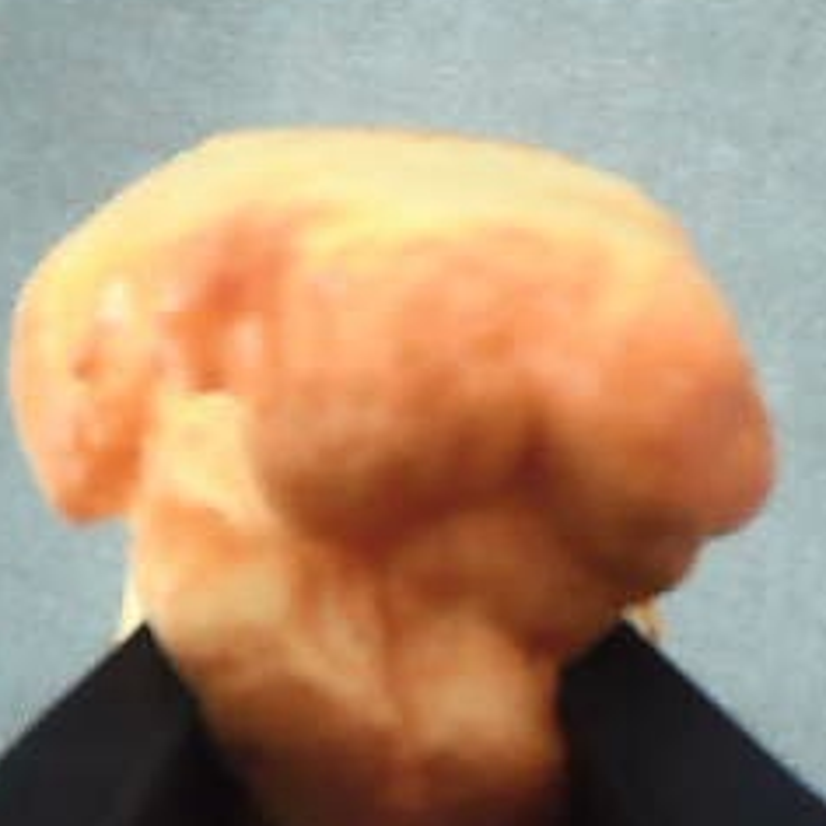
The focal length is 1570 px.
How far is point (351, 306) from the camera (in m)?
0.087
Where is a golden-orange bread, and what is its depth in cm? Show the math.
Location: (404, 393)
Opposite edges: (166, 646), (712, 286)
Size in the image = sqrt((712 - 166)^2 + (646 - 286)^2) = 654 px
Real size: about 3.9 cm
Depth = focal length * real size / size in the image = 1570 * 3.9 / 654 = 9.4 cm
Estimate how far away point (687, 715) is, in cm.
9.2
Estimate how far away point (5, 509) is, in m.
0.358
